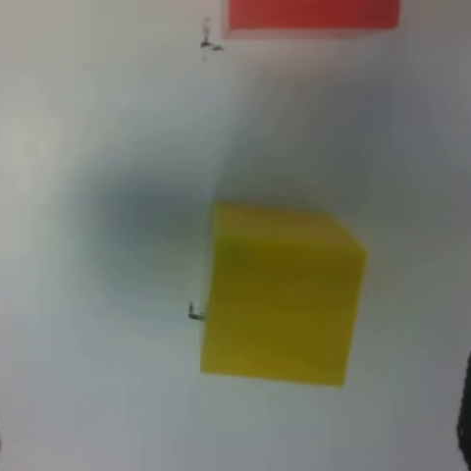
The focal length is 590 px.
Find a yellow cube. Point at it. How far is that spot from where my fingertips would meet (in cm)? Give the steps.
Where the fingertips would meet: pixel (221, 391), depth ≈ 12.0 cm
Yellow cube: pixel (279, 291), depth ≈ 15.3 cm
Forward = object depth - fingertip depth = 15.3 - 12.0 = 3.3 cm
Right of the fingertips ≈ 1.6 cm
Down from the fingertips ≈ -1.7 cm
Straight-line distance = √(forward² + right² + down²) = √(3.3² + 1.6² + (-1.7)²) = 4.0 cm
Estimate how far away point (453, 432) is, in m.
0.20
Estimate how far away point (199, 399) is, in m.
0.20
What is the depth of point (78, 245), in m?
0.19
